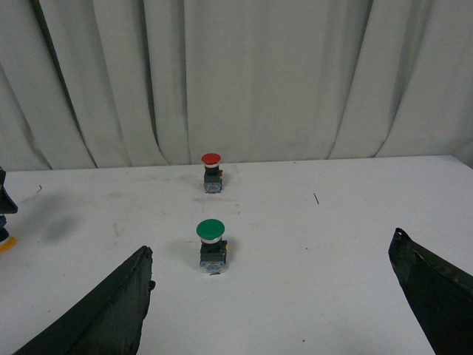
Does a 7 cm opening suffice to grasp the green button at pixel (x=211, y=229) across its width? Reply YES or NO.
YES
Give the depth of the red-capped button at pixel (x=211, y=158) relative to the camera. Measure in centimeters. Digits only.
57.5
